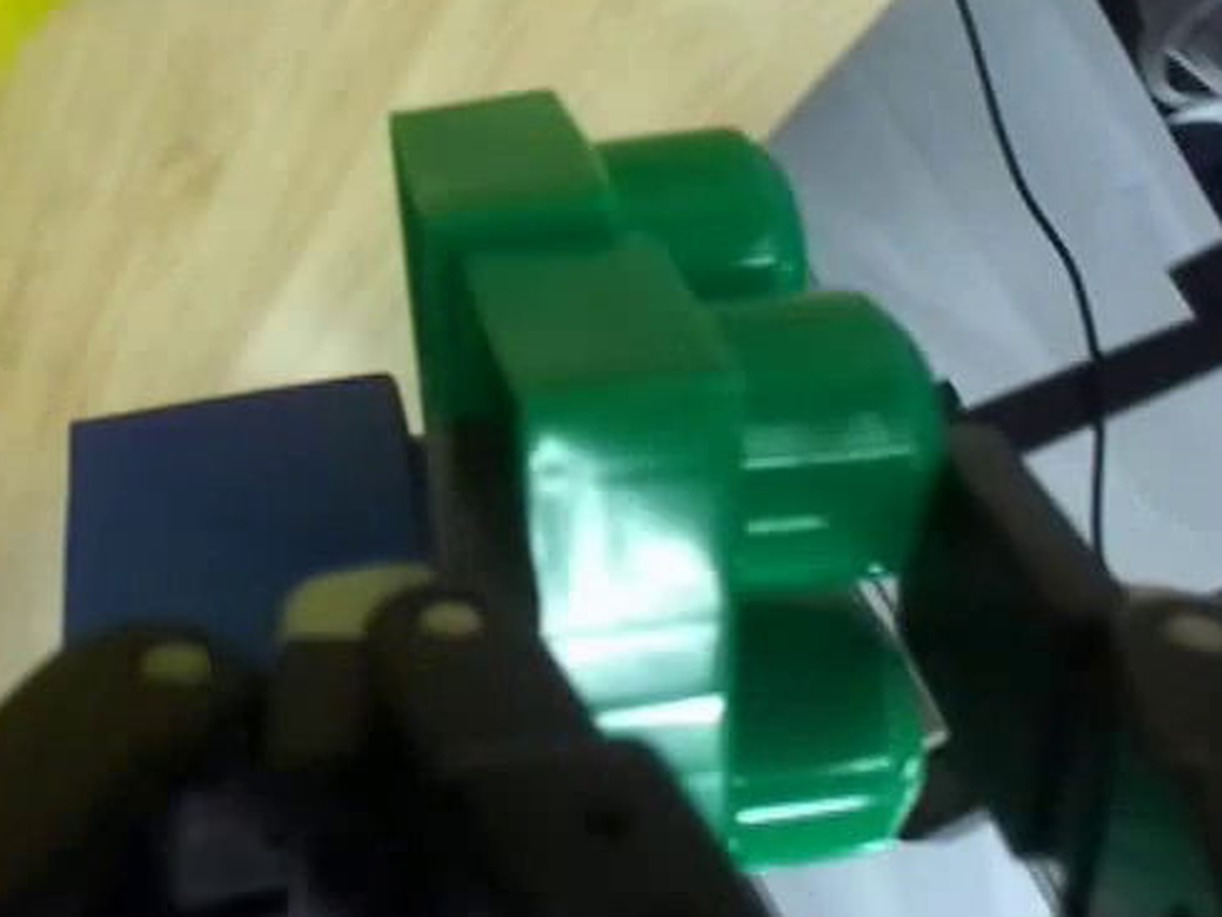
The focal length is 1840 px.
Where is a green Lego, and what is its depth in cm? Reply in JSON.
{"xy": [679, 407], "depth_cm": 14.6}
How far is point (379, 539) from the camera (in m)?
0.18
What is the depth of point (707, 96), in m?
0.42
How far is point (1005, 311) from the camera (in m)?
1.16
